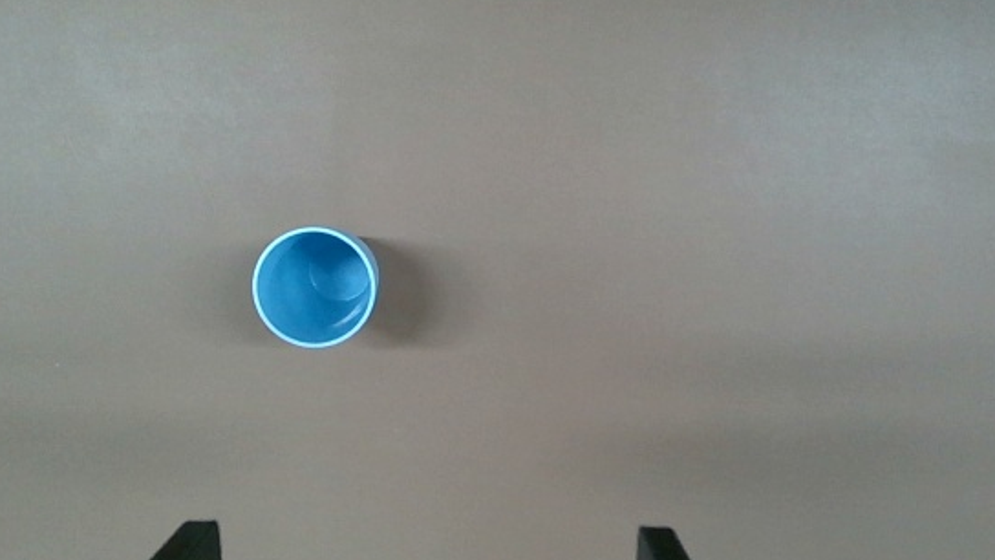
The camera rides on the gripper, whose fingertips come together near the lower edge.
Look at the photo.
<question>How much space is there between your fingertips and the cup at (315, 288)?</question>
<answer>The gap from the gripper tips to the cup at (315, 288) is around 412mm.</answer>
